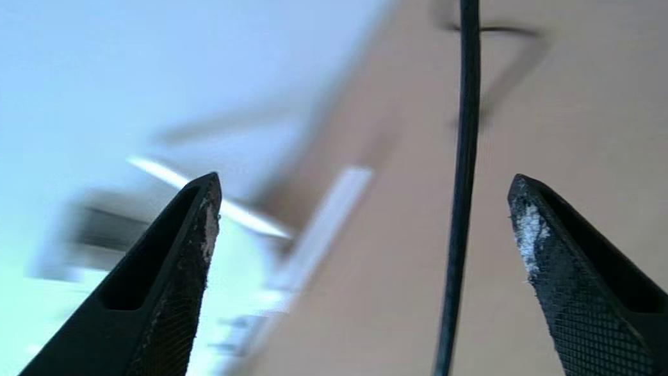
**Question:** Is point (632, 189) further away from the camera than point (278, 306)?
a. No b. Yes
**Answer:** a

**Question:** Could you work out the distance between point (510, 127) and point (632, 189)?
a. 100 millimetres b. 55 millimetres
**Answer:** a

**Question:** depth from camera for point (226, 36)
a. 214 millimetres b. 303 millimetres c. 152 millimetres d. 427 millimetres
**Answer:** d

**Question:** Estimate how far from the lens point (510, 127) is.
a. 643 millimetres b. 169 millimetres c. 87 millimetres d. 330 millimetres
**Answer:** d

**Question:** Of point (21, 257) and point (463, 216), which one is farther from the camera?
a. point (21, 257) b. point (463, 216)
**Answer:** a

